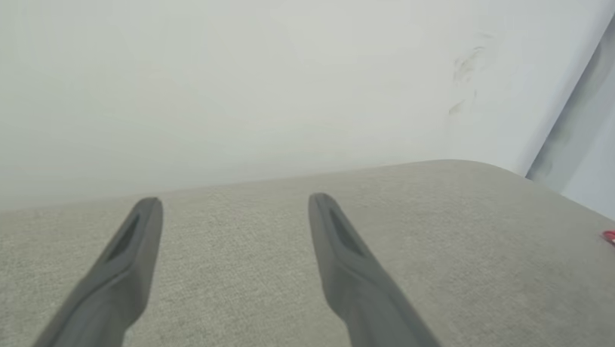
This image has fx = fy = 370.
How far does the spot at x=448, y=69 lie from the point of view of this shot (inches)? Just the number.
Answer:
29.2
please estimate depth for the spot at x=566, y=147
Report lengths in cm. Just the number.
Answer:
115.8
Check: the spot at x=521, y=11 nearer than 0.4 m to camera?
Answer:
nope
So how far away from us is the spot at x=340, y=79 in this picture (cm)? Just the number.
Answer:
59.9
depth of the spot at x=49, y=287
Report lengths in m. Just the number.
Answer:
0.199
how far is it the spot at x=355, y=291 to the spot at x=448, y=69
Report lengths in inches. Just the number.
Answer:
29.3
